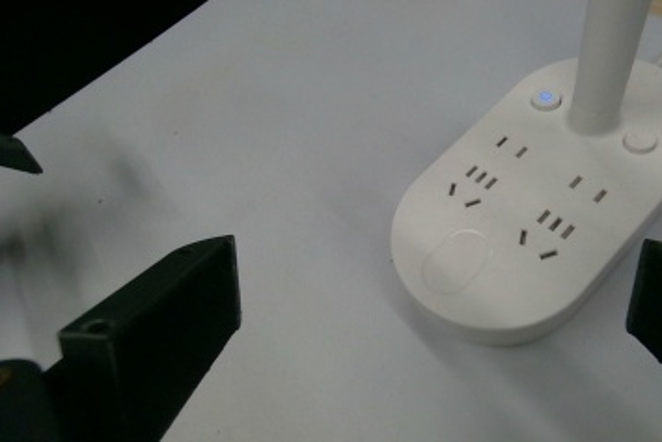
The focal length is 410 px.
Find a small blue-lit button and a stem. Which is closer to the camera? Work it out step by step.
Small blue-lit button: at (545, 97), depth ~ 21.8 cm
Stem: at (608, 58), depth ~ 16.5 cm
Depths: 16.5 < 21.8
Closer to the camera: stem
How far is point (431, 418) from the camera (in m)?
0.185
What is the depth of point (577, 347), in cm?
18.3
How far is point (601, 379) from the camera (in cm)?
17.5
